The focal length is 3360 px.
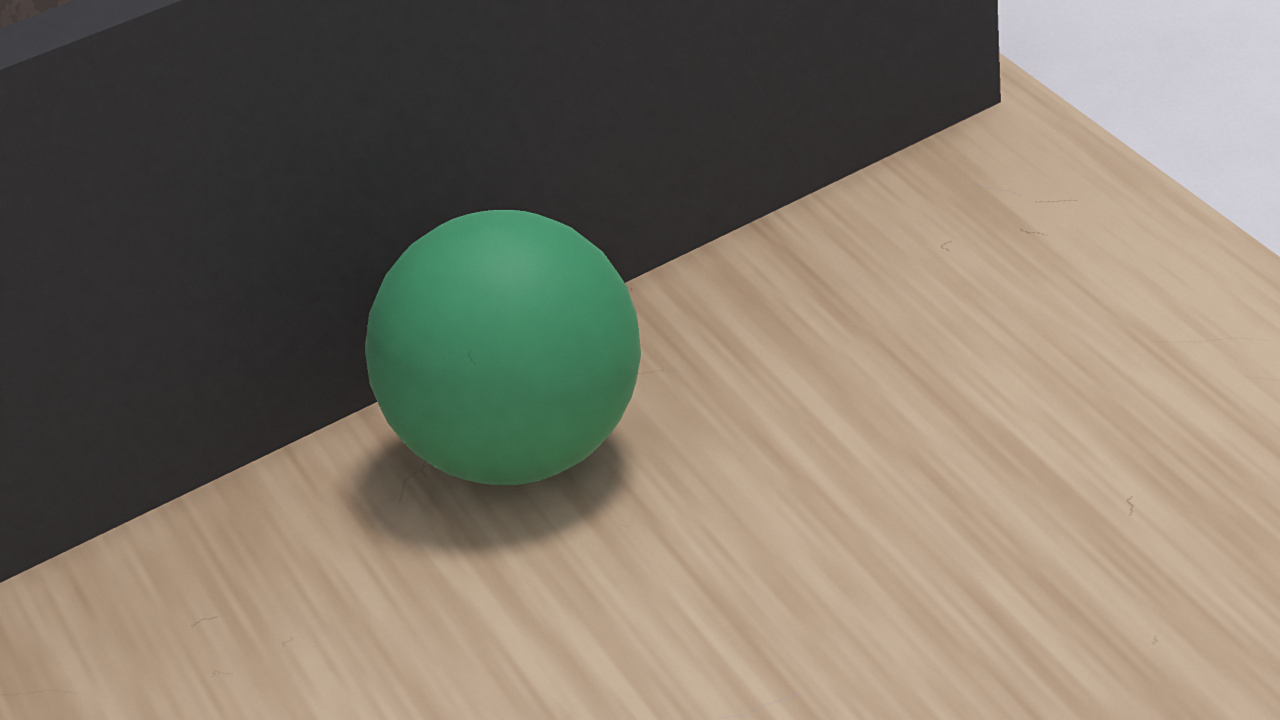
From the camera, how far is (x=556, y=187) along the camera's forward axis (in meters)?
0.527

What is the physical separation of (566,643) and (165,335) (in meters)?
0.078

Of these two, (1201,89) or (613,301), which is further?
(1201,89)

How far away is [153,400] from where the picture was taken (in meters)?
0.488

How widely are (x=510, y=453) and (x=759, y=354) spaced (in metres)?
0.060

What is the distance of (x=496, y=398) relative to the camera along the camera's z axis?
0.469m

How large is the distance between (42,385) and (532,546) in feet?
0.239

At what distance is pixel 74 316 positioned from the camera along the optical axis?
47.4 cm

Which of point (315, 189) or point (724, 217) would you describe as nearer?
point (315, 189)

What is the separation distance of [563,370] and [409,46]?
0.060m

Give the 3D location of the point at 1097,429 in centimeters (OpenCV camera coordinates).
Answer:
(6.7, 1.0, 49.3)

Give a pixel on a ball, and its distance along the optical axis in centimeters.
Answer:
(503, 347), 46.8 centimeters

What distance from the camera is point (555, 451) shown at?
476mm

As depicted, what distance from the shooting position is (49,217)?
465mm

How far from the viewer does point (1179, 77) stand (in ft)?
1.953

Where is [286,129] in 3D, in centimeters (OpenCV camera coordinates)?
(-5.1, -3.3, 48.8)

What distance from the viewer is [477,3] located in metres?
0.504

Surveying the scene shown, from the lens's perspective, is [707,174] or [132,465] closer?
[132,465]
